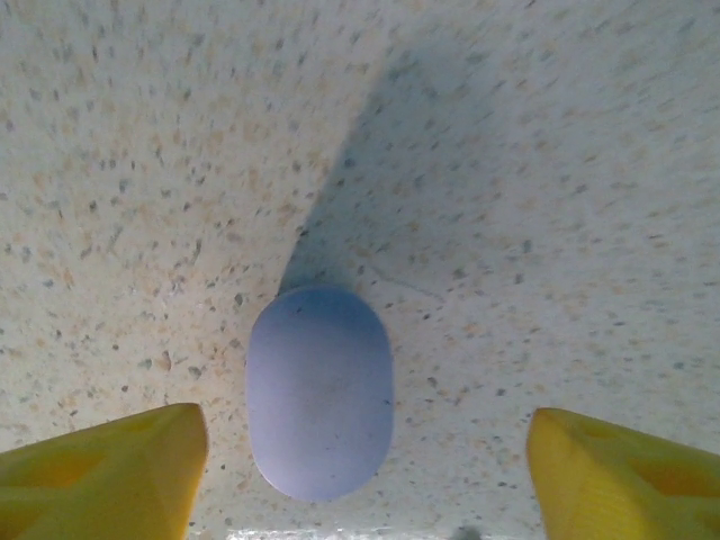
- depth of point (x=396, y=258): 0.145 m
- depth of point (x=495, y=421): 0.154 m
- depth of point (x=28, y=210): 0.126 m
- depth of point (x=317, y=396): 0.116 m
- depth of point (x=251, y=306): 0.138 m
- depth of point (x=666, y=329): 0.165 m
